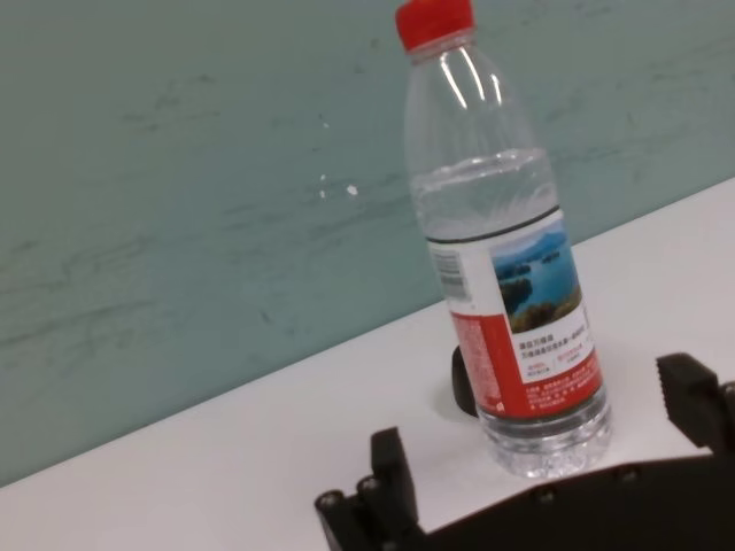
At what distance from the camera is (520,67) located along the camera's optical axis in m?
0.63

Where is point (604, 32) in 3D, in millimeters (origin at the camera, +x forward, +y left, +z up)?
(661, -217, 243)

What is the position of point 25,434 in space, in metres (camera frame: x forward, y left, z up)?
(0.524, 0.263, -0.110)

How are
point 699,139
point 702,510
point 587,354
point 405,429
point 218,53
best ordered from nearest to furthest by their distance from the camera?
point 702,510
point 587,354
point 405,429
point 218,53
point 699,139

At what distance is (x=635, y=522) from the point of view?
0.422ft

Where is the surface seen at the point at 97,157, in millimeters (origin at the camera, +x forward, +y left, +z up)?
(512, 205, 96)

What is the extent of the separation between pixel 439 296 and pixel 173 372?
0.798ft

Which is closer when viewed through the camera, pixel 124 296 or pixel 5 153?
pixel 5 153

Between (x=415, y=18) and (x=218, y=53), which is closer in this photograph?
(x=415, y=18)

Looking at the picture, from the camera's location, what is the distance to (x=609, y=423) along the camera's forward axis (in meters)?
0.34

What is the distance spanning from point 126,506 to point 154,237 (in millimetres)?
204

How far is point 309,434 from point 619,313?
0.24m

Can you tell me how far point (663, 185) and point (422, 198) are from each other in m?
0.50

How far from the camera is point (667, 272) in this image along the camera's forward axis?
545 millimetres

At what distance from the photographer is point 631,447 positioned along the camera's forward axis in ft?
1.12

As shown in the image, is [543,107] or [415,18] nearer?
[415,18]

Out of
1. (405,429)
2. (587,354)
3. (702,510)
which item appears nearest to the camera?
(702,510)

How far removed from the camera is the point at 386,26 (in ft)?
1.90

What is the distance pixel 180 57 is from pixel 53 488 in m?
0.33

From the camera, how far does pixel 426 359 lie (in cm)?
51.7

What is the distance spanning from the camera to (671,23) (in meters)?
0.69

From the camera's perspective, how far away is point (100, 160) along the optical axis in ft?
1.69

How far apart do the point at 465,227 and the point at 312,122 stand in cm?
30.6
